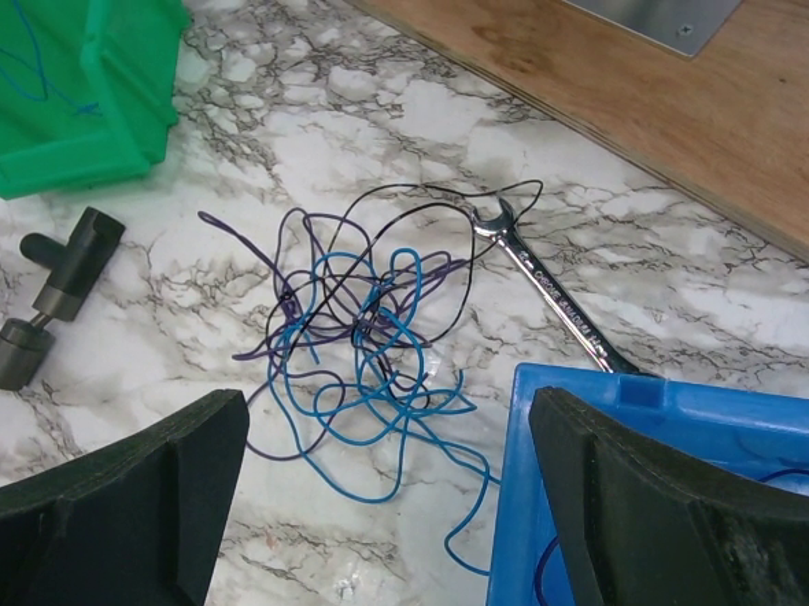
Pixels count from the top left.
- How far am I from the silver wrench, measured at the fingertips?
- Around 18 centimetres to the silver wrench.
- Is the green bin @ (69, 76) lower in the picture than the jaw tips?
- No.
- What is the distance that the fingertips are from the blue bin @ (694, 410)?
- Roughly 8 centimetres.
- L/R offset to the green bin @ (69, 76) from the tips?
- Just about 26 centimetres to the left.
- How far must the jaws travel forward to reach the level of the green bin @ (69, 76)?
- 35 centimetres or so.
